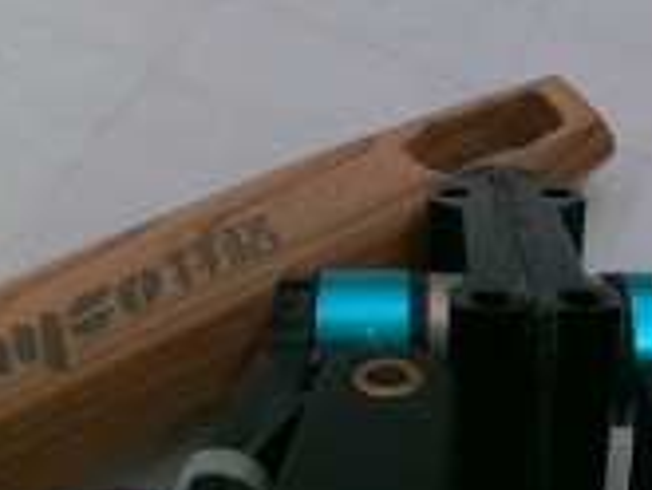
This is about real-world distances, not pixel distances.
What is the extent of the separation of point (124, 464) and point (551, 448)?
0.143 ft

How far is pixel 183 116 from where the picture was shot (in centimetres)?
12.8

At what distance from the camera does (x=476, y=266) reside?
7.9 centimetres

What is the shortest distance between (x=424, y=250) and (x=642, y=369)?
0.029 m

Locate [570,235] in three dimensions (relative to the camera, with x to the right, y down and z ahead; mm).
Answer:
(27, -1, 92)

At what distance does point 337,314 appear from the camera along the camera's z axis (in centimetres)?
7.8

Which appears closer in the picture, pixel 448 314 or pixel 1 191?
pixel 448 314

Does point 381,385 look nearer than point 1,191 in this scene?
Yes

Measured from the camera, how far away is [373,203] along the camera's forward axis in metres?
0.094

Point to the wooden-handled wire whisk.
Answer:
(73, 329)

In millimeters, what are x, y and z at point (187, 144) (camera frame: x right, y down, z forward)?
(-20, -15, 126)

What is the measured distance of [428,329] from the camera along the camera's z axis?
7.7cm

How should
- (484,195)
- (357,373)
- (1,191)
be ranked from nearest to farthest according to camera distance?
(357,373) → (484,195) → (1,191)

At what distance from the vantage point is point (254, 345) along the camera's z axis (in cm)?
9.1

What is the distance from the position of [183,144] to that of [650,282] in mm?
72

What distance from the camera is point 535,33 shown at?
0.445 feet

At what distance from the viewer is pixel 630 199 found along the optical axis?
0.393ft
